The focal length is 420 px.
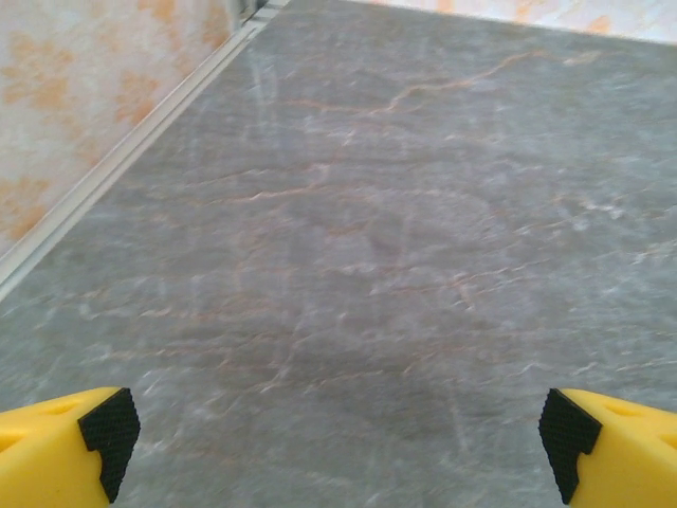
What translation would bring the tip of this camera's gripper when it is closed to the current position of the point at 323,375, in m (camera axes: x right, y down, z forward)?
(-0.006, 0.020, 0.095)

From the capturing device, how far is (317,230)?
239 millimetres

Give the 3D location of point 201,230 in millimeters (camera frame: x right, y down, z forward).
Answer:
(-77, -14, 242)

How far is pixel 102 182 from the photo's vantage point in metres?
0.266

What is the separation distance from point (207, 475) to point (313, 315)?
0.082 meters

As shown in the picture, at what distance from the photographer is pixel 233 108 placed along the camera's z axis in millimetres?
312

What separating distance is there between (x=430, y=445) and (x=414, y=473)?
0.013 metres

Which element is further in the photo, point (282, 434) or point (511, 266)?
point (511, 266)

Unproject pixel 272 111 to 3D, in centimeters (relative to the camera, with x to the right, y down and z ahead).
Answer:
(-4.5, -10.6, 30.8)

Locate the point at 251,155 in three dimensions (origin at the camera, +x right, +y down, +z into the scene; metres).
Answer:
(-0.055, -0.067, 0.279)

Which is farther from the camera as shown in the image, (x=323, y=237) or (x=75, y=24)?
(x=75, y=24)

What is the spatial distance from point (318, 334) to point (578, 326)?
0.124 meters

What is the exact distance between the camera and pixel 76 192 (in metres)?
0.263

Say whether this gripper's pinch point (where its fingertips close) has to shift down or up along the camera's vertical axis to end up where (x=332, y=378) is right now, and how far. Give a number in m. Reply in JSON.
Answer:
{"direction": "down", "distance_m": 0.021}

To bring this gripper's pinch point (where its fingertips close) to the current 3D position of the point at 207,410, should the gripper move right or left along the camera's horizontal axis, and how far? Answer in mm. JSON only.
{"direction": "left", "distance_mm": 56}

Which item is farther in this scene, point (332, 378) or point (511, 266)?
point (511, 266)

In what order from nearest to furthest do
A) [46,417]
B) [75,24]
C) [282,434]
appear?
[46,417] < [282,434] < [75,24]

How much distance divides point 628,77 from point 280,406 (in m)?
0.353

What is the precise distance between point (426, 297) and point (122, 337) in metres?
0.152

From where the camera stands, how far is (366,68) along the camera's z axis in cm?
33.9

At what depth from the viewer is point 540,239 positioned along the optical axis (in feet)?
0.754

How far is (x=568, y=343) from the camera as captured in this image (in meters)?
0.194

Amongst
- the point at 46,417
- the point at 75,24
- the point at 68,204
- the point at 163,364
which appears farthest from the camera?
the point at 75,24

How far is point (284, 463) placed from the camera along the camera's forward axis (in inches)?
6.59

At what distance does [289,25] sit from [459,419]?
1.204ft

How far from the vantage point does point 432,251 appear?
22.7 centimetres

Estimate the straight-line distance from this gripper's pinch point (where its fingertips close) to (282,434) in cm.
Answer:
9.3
